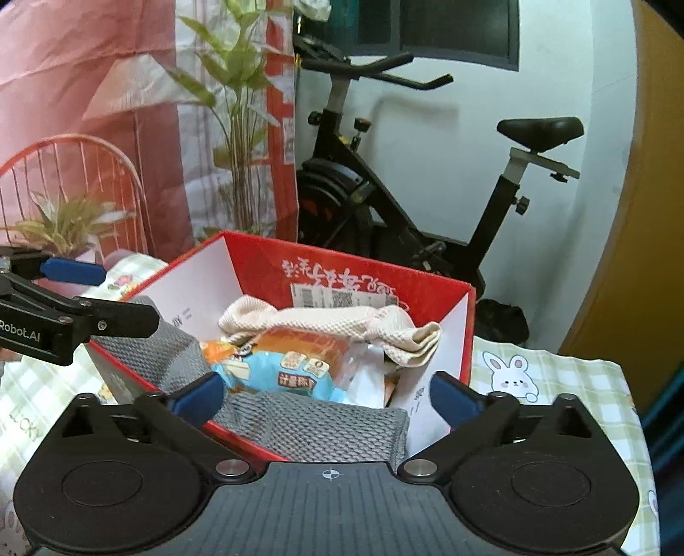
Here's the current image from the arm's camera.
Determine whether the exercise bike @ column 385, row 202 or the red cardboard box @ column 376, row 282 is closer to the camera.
the red cardboard box

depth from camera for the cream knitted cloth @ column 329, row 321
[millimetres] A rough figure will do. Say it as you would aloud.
three hundred seventeen millimetres

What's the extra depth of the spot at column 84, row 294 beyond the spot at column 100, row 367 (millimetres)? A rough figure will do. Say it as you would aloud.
two hundred sixty-four millimetres

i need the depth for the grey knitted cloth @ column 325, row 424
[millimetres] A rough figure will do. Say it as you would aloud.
one hundred eighty millimetres

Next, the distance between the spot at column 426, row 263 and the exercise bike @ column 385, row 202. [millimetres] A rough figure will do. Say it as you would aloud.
two hundred ninety-seven millimetres

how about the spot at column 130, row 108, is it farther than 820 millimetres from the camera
no

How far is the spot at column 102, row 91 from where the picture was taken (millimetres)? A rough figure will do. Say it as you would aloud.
three hundred ninety-five millimetres

